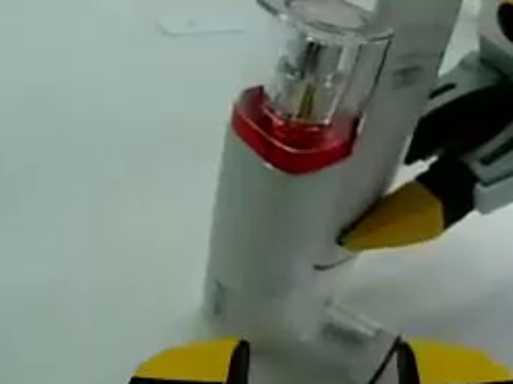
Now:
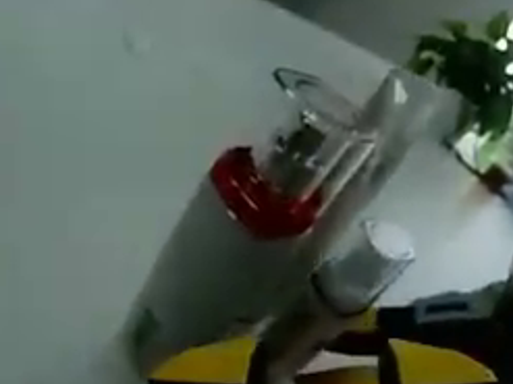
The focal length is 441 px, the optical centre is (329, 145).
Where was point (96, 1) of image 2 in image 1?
[120, 1]
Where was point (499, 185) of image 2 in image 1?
out of view
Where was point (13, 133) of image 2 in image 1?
[63, 149]
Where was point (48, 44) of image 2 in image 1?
[81, 56]
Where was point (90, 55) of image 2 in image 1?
[125, 52]
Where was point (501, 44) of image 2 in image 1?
out of view
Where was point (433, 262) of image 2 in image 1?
out of view
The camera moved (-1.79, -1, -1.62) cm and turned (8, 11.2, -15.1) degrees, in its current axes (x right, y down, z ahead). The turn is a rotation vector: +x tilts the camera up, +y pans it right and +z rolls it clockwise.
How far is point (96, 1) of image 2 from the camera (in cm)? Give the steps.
Match in image 1: (120, 1)
Lens distortion: too large to triangulate
Estimated depth ≈ 52.0 cm
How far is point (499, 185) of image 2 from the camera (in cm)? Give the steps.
Match in image 1: out of view, so can't triangulate
Estimated depth ≈ 104.1 cm
